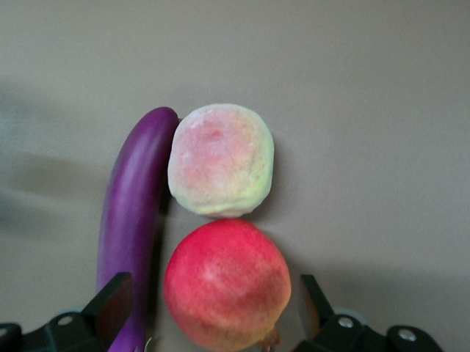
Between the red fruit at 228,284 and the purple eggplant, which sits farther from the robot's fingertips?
The purple eggplant
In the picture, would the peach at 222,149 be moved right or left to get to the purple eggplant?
Left
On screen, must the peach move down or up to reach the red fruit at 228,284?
Down
